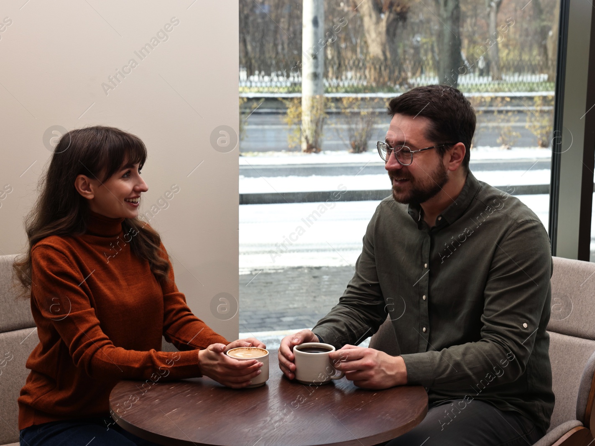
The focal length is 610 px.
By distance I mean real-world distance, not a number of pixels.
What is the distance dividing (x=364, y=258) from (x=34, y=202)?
1.20 metres

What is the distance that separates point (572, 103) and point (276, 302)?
1.64 meters

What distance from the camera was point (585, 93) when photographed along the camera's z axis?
107 inches

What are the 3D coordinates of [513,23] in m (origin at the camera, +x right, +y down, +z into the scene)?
(1.01, -0.93, 2.83)

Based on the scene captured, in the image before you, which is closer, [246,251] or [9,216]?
[9,216]

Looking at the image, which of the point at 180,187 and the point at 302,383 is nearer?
the point at 302,383

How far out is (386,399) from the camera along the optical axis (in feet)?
4.96

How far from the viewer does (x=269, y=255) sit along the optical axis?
272cm

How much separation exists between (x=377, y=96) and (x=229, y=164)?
0.82 meters

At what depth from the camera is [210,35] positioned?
2.27 m

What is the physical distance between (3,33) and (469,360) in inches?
72.6

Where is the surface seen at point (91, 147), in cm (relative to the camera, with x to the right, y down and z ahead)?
(-61, -22, 181)

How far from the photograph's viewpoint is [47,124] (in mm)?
2167

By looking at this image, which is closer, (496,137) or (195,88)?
(195,88)

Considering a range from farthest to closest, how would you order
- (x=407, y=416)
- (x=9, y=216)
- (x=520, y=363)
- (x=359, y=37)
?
(x=359, y=37) > (x=9, y=216) > (x=520, y=363) > (x=407, y=416)

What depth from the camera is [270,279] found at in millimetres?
2762

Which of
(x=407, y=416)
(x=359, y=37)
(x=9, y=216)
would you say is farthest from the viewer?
(x=359, y=37)

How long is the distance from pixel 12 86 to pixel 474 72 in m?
1.94

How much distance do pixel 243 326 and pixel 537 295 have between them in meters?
1.41

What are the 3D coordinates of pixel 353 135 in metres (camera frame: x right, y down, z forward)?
(0.25, -0.40, 2.75)

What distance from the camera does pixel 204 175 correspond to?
2.32 meters

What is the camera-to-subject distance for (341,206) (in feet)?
9.13

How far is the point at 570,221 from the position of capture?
2.86m
